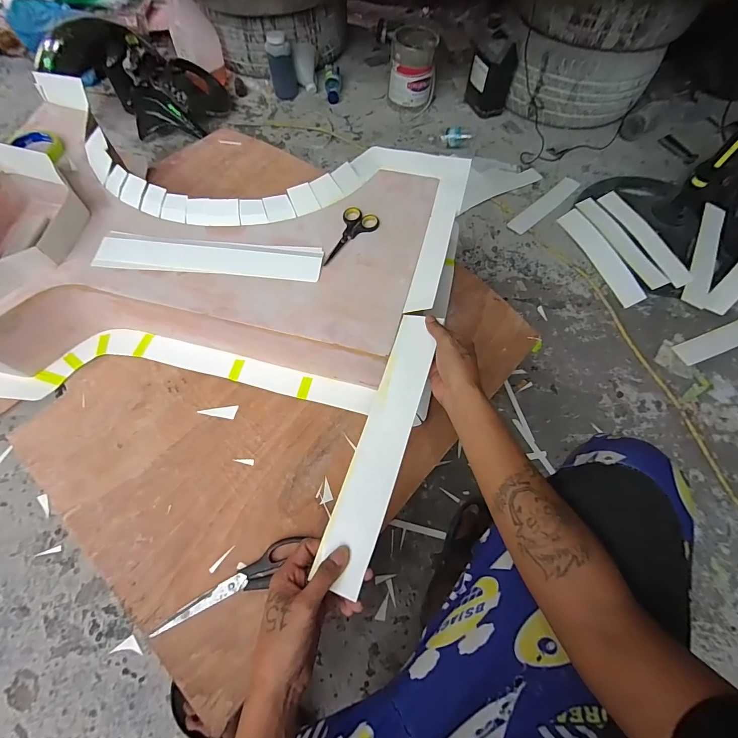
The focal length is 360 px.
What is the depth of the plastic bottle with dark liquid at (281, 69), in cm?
138.7
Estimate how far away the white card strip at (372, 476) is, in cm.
45.7
